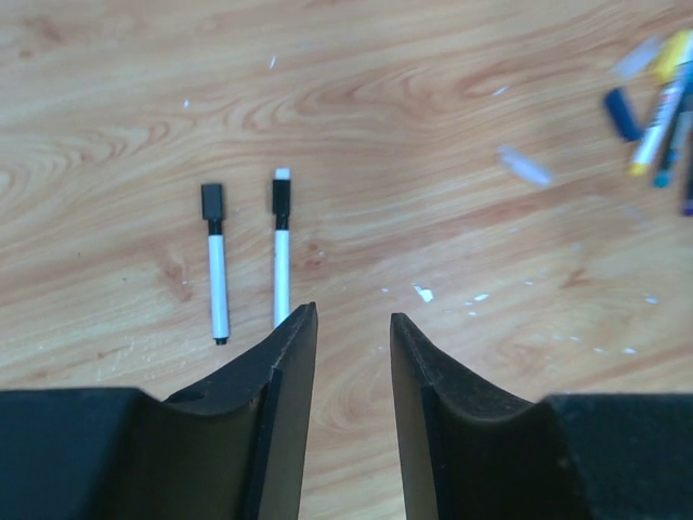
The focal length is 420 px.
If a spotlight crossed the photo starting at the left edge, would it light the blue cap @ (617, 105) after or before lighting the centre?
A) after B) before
A) after
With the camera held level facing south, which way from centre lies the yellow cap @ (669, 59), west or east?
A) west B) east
A) west
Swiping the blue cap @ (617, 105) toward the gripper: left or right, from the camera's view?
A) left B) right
A) left
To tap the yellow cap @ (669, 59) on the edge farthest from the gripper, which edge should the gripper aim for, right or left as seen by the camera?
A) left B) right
B) right
